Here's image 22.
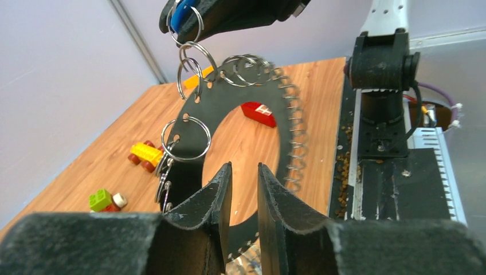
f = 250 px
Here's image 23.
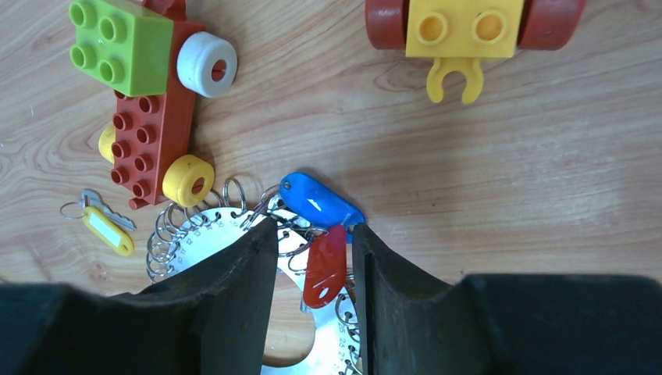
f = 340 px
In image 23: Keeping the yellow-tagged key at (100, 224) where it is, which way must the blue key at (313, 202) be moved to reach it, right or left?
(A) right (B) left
B
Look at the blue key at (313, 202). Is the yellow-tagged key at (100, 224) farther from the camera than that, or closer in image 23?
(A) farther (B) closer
A
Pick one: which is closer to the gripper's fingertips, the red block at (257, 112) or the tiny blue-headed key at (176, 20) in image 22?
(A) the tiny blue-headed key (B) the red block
A
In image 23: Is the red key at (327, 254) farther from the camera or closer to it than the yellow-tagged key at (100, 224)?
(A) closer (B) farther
A
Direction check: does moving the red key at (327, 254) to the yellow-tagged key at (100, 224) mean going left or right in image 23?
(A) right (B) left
B
